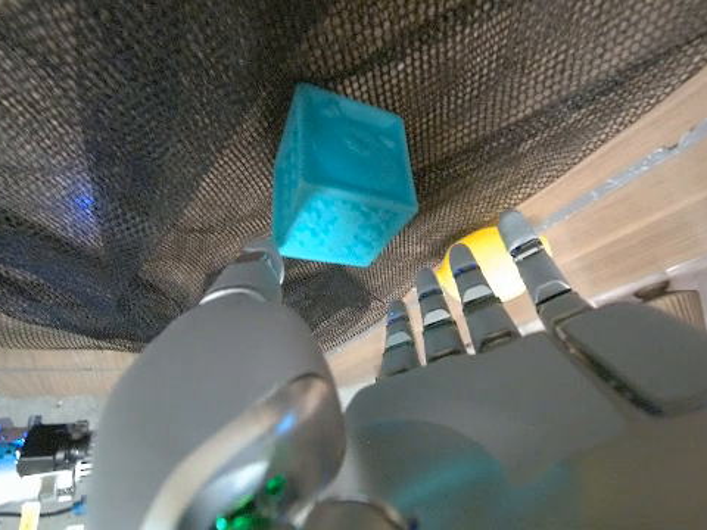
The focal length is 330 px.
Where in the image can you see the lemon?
(483,252)

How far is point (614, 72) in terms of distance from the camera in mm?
151

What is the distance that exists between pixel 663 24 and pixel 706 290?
0.374m

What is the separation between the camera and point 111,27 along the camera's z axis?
0.122 metres

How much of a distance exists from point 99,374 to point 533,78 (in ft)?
2.234

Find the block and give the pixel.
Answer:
[342,174]

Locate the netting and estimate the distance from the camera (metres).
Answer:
[87,162], 0.173 metres

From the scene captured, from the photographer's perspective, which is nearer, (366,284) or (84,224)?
(84,224)

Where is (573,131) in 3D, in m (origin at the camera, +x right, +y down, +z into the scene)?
(0.125, -0.069, 0.179)

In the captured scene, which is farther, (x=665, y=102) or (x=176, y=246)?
(x=176, y=246)

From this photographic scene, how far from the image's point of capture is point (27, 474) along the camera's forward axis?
254 mm

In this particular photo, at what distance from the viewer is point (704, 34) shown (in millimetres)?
138

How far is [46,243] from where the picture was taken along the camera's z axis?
8.88 inches

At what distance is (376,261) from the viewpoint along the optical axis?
295 millimetres

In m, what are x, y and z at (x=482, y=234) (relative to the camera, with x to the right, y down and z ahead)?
(0.103, -0.022, 0.254)

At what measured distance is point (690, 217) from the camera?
0.283 meters

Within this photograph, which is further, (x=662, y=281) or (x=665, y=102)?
(x=662, y=281)

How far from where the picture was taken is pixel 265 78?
0.143m

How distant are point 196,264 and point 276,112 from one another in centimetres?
15.8

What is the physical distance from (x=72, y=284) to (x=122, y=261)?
0.060m
